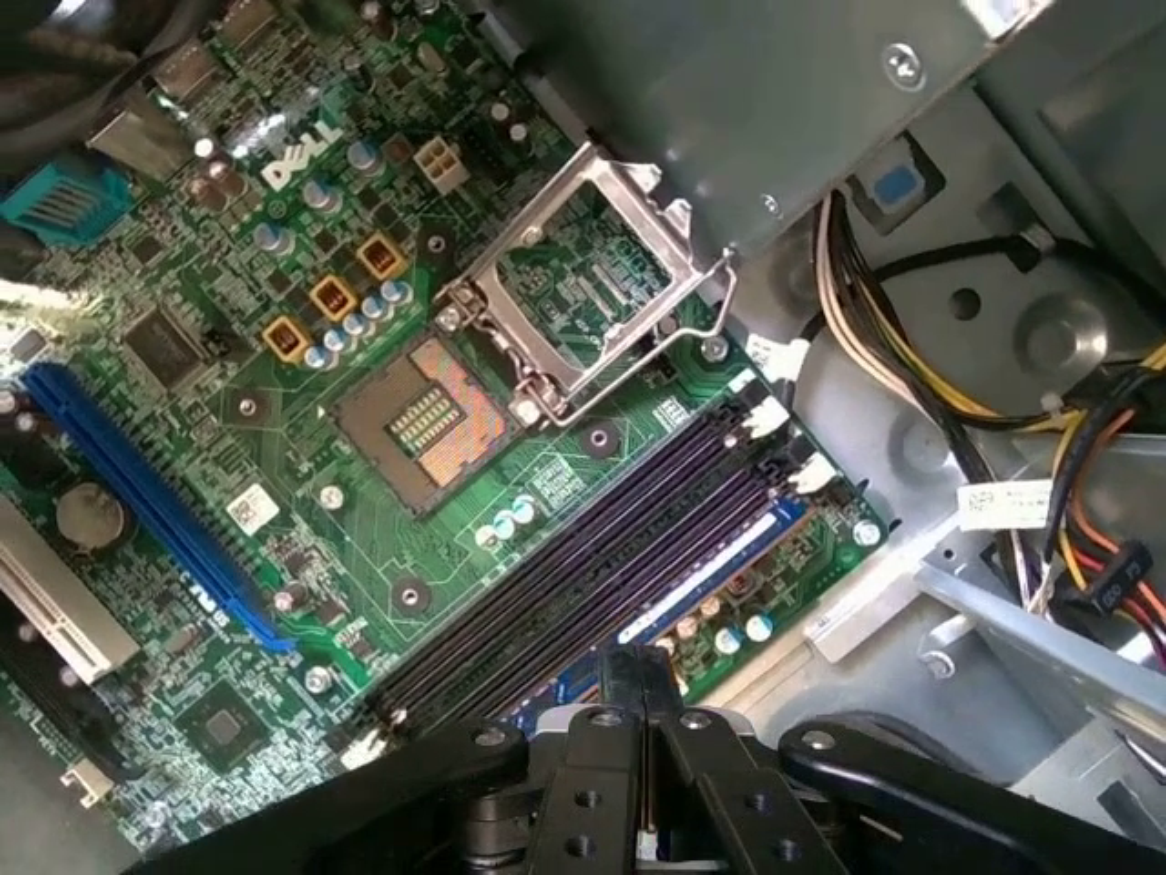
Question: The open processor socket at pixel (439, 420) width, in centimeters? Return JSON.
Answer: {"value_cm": 3.8}

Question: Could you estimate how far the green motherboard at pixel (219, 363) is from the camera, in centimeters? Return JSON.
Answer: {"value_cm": 21.4}

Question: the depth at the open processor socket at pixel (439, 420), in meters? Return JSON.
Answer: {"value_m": 0.215}

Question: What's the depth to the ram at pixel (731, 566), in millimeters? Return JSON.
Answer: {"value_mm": 184}

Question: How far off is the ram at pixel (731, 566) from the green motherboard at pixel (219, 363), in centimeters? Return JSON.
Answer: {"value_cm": 16.0}

